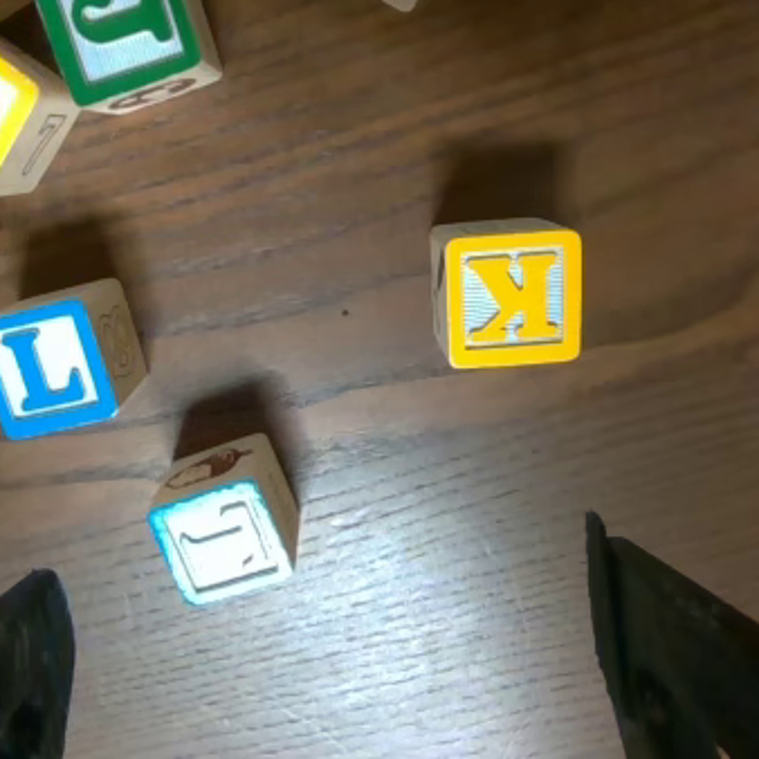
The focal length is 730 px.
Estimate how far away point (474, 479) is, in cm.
20.9
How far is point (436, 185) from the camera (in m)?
0.188
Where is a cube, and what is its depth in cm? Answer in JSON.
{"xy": [504, 261], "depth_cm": 16.2}
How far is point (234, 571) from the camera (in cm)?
18.6
